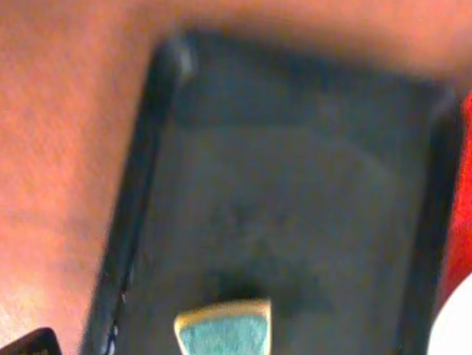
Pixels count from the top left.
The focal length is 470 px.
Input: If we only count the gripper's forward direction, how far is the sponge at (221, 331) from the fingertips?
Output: 12.8 cm
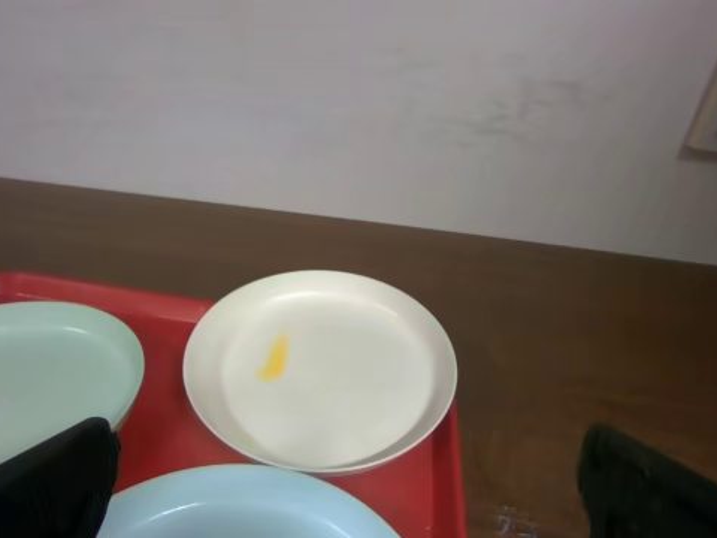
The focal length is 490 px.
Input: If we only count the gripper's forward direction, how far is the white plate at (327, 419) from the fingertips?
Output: 17.7 cm
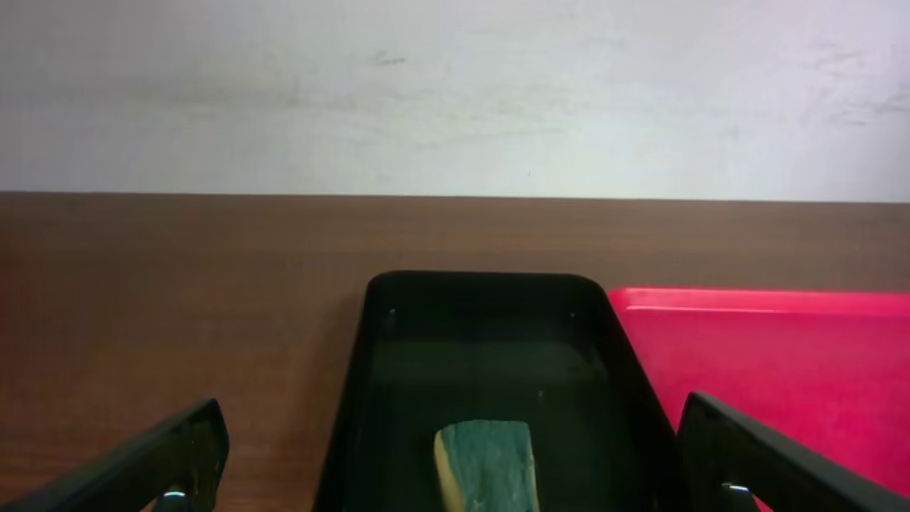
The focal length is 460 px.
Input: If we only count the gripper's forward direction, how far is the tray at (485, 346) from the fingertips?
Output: 22.4 cm
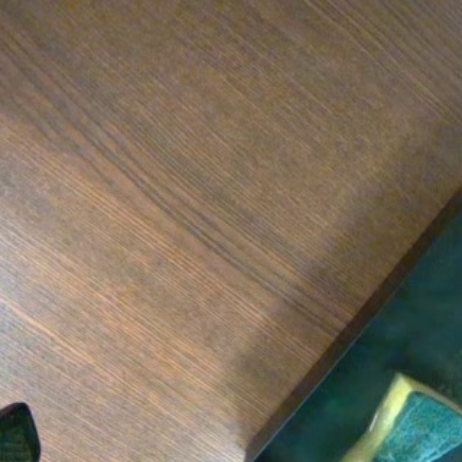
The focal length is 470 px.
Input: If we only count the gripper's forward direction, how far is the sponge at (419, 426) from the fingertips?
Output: 15.1 cm
